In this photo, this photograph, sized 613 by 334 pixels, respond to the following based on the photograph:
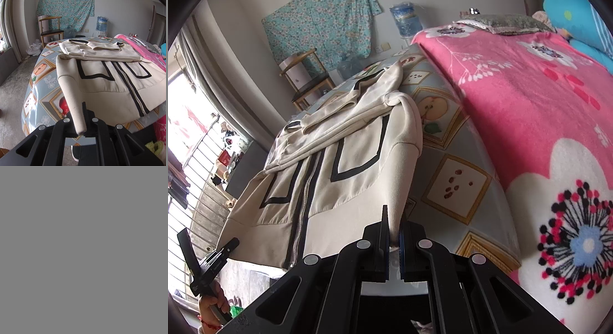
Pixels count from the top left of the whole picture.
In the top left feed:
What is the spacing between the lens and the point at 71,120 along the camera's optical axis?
0.077m

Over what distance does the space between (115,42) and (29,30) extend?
1.549 metres

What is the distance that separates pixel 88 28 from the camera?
163.7 centimetres

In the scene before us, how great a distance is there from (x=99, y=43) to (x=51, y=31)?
1205mm

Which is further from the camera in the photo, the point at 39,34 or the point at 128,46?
the point at 39,34

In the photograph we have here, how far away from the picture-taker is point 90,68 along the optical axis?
0.266 meters

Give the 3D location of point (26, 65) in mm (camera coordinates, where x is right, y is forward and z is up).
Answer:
(-943, 1052, 313)

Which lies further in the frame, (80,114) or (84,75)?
(84,75)

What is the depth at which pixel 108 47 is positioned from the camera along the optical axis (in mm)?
403

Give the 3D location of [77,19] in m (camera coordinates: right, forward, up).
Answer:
(-0.106, 1.426, 1.521)

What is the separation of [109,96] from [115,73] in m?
0.114

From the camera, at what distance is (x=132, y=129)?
0.149 m

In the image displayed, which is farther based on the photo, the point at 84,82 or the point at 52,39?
the point at 52,39

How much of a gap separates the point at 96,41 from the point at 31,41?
1.409 m

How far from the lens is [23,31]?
0.904 meters

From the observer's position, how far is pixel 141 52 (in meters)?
0.488

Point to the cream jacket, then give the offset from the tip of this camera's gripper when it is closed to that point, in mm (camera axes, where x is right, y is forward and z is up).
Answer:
(104, 83), offset (69, 92, 39)

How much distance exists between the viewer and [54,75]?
0.256 m
